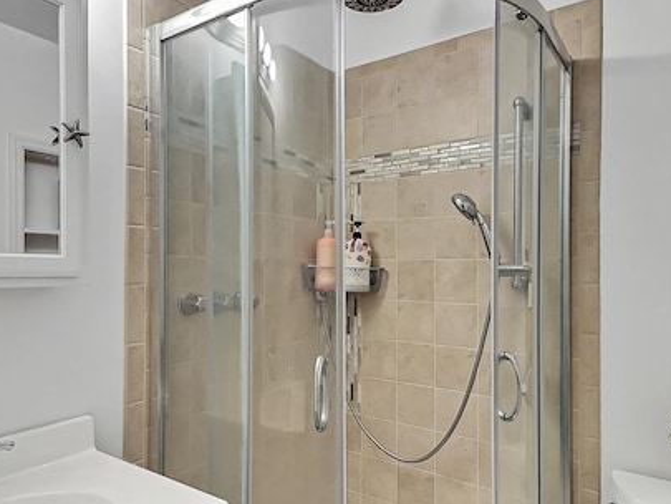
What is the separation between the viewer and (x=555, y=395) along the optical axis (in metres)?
1.53

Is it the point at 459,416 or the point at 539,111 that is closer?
the point at 539,111

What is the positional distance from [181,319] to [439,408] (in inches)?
42.1

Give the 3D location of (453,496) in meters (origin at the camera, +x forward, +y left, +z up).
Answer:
(1.89, -0.45, -0.93)

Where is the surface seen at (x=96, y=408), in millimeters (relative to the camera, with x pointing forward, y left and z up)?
(1286, 613, -403)

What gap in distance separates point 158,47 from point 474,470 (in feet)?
5.78

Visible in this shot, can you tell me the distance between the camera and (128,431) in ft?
4.46

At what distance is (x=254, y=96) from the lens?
4.09ft

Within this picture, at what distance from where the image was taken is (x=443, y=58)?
6.40 feet

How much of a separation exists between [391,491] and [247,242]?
134cm

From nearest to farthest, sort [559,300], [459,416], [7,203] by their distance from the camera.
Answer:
[7,203]
[559,300]
[459,416]

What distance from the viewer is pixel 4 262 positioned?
1010 millimetres

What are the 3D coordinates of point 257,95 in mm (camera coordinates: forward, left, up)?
(1243, 188, 375)

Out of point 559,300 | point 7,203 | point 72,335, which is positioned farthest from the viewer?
point 559,300

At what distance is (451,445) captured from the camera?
1910mm

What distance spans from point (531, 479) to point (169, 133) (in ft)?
4.57

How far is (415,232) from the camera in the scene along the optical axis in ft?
6.61

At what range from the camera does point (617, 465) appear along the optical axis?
151 cm

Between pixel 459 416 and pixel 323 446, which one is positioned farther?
pixel 459 416

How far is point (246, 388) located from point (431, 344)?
934 mm

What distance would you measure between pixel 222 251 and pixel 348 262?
0.80 metres

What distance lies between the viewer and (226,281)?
4.25 feet

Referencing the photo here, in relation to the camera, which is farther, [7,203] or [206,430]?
[206,430]
